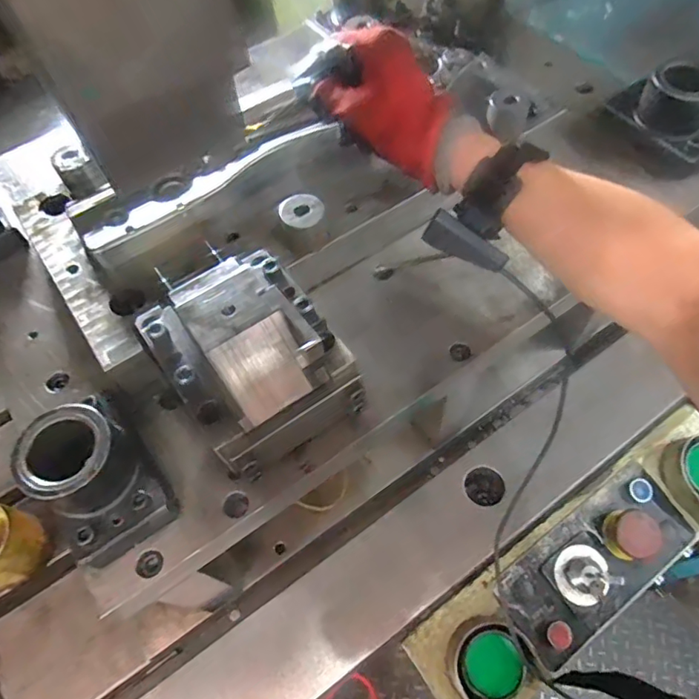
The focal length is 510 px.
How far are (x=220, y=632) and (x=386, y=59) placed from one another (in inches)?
24.17

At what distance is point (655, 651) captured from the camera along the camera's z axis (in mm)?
700

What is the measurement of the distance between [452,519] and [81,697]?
462 millimetres

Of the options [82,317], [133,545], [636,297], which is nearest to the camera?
[636,297]

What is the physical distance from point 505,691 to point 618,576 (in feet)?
0.649

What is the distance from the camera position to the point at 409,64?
385 mm

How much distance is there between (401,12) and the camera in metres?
0.725

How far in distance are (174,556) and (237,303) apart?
0.206 metres

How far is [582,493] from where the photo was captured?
2.083ft

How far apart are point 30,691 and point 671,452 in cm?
81.5

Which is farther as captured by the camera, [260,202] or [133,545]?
[260,202]

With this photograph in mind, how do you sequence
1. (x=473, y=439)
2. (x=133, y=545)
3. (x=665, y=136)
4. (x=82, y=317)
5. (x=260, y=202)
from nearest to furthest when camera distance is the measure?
(x=133, y=545)
(x=82, y=317)
(x=260, y=202)
(x=665, y=136)
(x=473, y=439)

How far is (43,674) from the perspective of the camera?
1.821ft

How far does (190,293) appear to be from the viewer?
409mm

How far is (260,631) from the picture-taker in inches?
22.31

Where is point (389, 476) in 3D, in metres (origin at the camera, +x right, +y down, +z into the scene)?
(0.051, 0.159, 0.629)

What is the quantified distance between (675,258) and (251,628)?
0.549 metres

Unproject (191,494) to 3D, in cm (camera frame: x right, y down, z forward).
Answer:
(-13.2, 12.3, 42.9)

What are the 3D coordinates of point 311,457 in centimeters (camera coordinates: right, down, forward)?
(-3.3, 9.4, 44.0)

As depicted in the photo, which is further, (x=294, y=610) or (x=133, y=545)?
(x=294, y=610)

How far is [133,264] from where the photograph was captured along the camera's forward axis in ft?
1.590

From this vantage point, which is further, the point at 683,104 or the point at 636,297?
the point at 683,104

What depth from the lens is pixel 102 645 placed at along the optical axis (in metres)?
0.565
